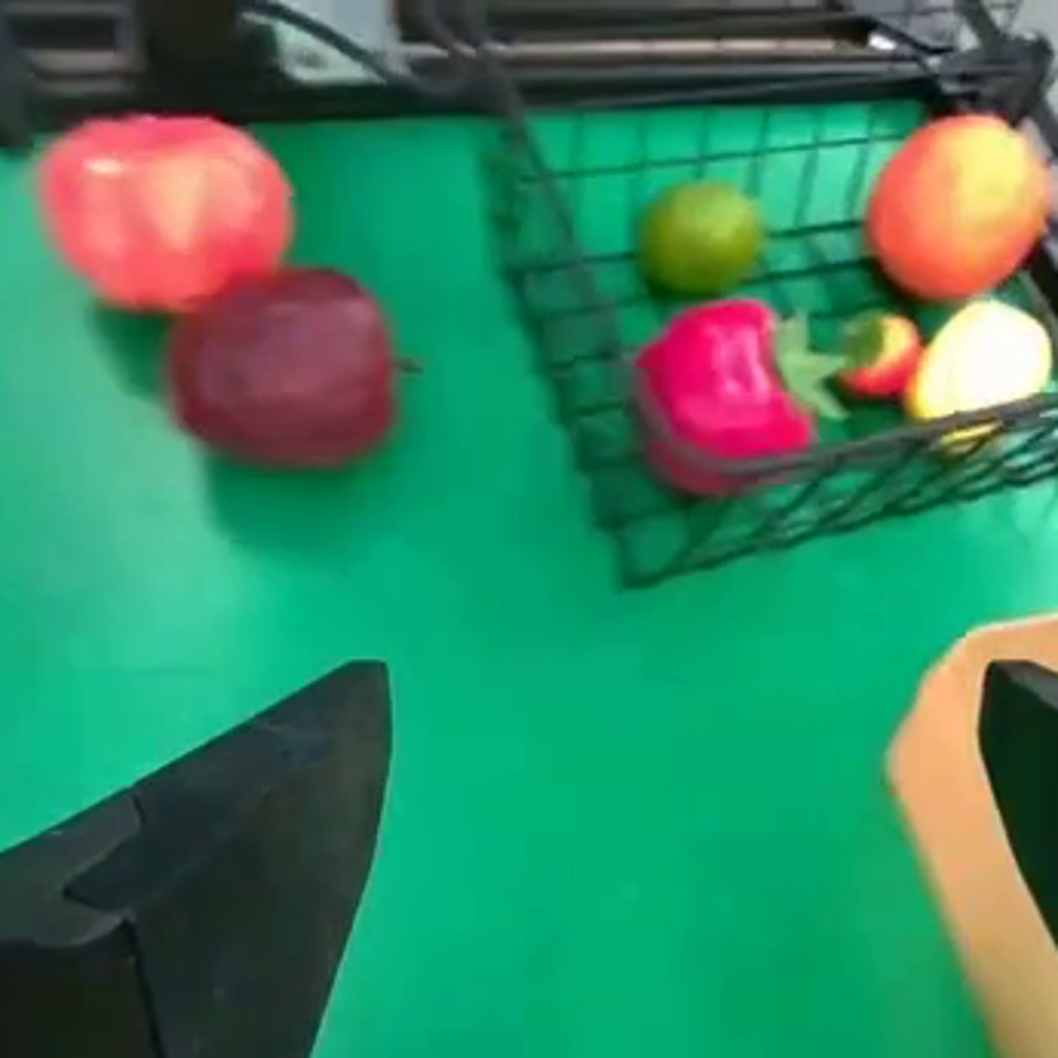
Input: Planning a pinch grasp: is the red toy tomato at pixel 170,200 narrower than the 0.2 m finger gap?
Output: Yes.
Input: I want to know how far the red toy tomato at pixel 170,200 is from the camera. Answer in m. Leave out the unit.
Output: 0.33
